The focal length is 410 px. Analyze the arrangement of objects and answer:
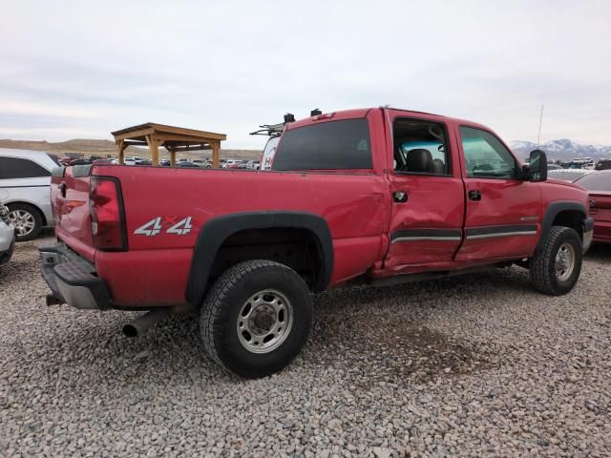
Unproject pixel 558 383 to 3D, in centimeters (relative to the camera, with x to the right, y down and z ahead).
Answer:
(169, 103, 272)

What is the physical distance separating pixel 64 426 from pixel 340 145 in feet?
9.08

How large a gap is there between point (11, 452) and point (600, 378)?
3.57 meters

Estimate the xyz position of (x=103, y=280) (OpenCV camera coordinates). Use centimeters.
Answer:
(-113, 29, 229)

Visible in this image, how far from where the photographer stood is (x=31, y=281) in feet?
16.6

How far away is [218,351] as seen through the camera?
8.29 feet

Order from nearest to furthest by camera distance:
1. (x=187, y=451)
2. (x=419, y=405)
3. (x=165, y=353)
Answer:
(x=187, y=451), (x=419, y=405), (x=165, y=353)

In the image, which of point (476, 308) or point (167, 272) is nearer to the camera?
point (167, 272)

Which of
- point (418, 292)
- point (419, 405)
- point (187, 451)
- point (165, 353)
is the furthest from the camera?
point (418, 292)

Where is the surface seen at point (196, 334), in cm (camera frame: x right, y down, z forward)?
(-93, 90, 347)

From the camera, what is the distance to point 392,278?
354cm

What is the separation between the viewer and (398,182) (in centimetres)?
322

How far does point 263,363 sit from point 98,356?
1.32 meters

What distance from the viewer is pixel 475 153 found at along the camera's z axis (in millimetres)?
3912

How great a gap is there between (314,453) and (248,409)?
1.71 feet

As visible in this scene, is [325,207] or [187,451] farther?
[325,207]

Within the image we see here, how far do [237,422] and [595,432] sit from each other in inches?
77.6

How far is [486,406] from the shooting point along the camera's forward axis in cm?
245

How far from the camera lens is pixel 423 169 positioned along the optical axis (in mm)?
3510

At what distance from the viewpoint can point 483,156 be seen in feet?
13.1

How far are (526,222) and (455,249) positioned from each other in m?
1.05

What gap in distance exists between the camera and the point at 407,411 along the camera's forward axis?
2402 millimetres

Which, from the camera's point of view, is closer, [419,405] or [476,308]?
[419,405]
